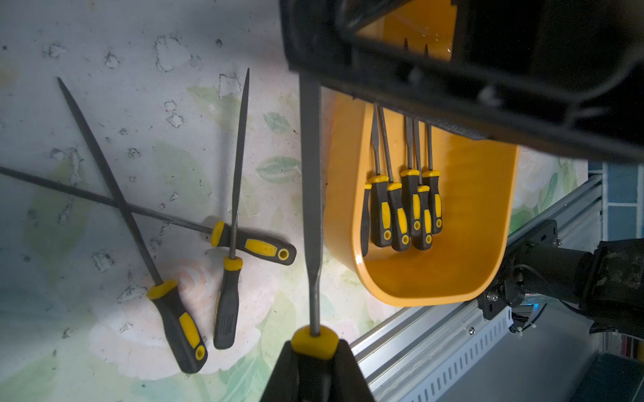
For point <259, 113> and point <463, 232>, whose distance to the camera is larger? point <463, 232>
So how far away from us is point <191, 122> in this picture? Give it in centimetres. 14.6 centimetres
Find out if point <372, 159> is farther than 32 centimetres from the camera no
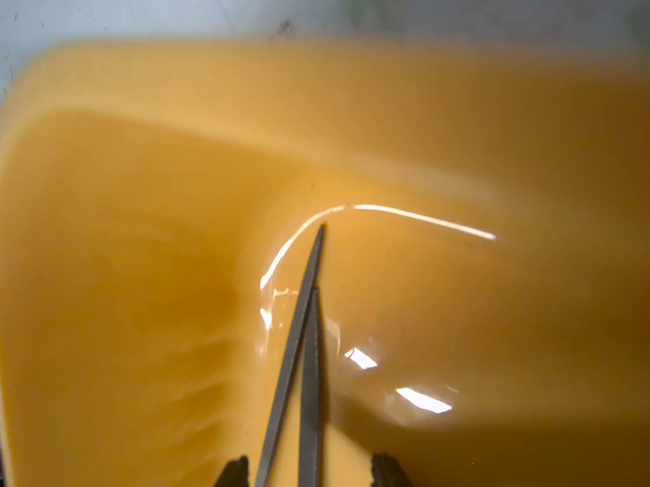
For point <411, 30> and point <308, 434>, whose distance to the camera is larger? point <308, 434>
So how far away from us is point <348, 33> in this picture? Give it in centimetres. 9.1 centimetres
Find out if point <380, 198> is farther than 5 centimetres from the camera yes
